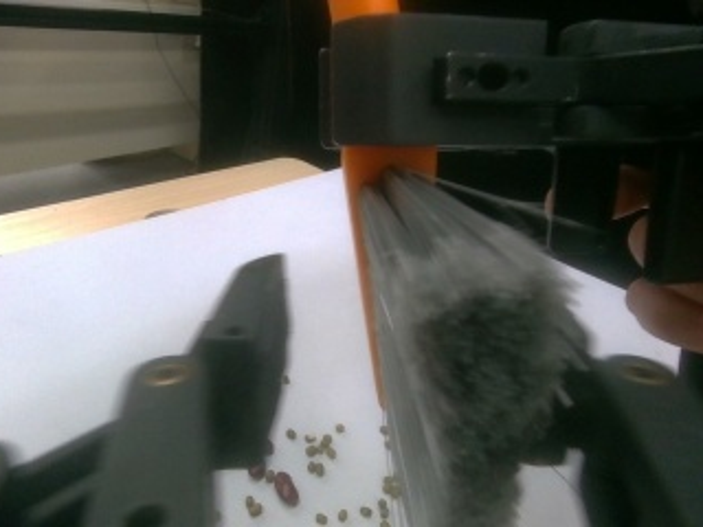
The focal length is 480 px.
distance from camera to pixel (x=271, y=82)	1.35 m
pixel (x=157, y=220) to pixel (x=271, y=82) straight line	1.06 m
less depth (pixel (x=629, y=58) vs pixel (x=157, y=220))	Pixel (x=629, y=58)
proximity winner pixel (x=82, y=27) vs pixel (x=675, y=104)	Pixel (x=675, y=104)
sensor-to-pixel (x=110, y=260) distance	0.35 m
